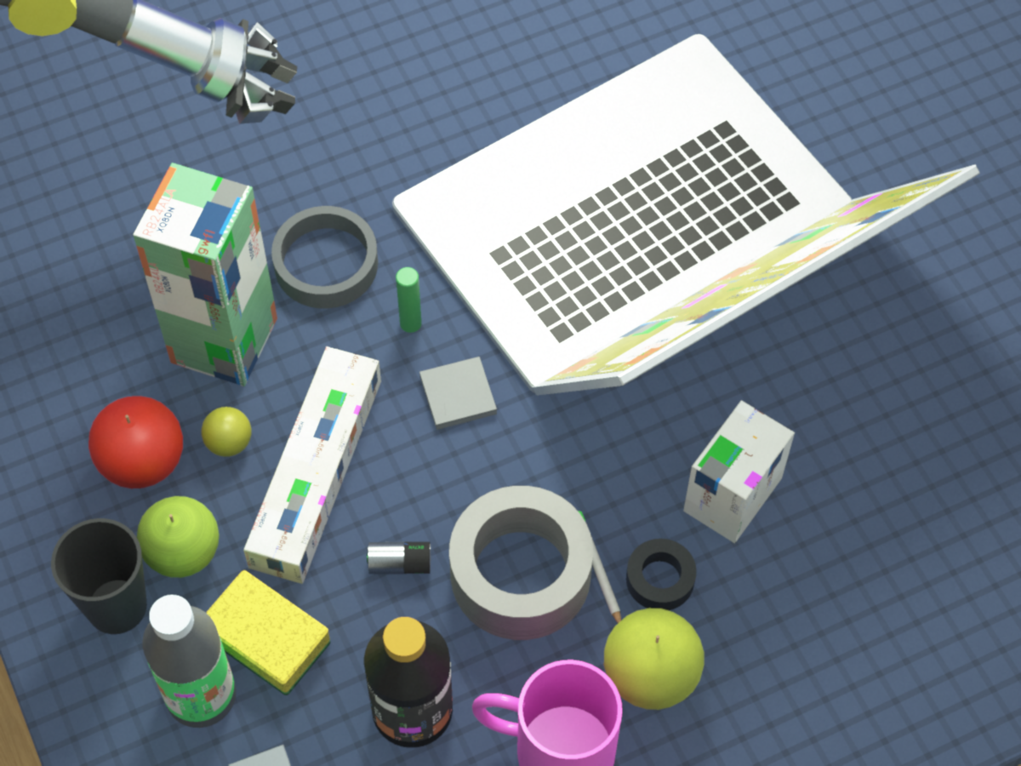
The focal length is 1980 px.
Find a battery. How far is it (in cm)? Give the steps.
Pixel: (399, 557)
Edges: (367, 557), (430, 557)
Size in pixels = 430 − 367 = 63 px
Real size ≈ 5.1 cm
Distance from the camera = focal length × real size ÷ size in pixels = 1980 × 5.1 ÷ 63 = 160.3 cm
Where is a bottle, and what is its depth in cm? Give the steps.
Pixel: (188, 662)
Edges: (153, 672), (223, 649)
Size in pixels = √((223 − 153)² + (672 − 649)²) = 74 px
Real size ≈ 5.4 cm
Distance from the camera = focal length × real size ÷ size in pixels = 1980 × 5.4 ÷ 74 = 144.5 cm
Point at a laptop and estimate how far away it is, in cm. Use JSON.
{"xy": [640, 220], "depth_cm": 177.4}
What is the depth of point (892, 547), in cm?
163.3
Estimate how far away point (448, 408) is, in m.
1.683
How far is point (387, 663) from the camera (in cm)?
144.4
